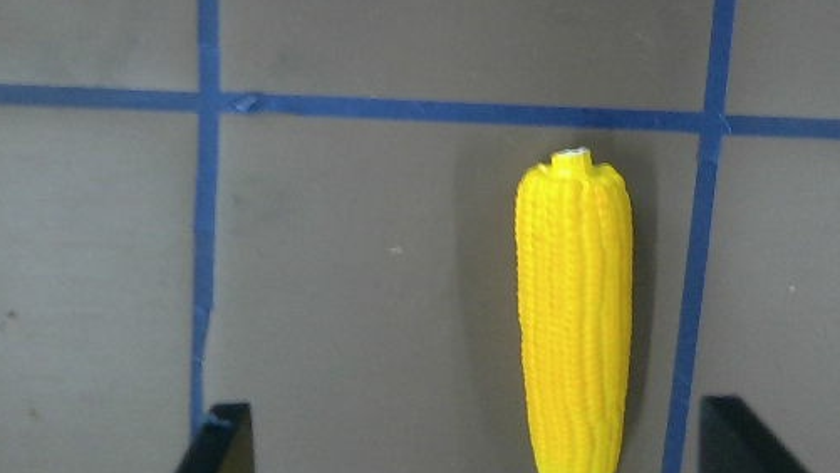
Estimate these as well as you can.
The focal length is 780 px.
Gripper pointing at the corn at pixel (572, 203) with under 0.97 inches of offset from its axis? no
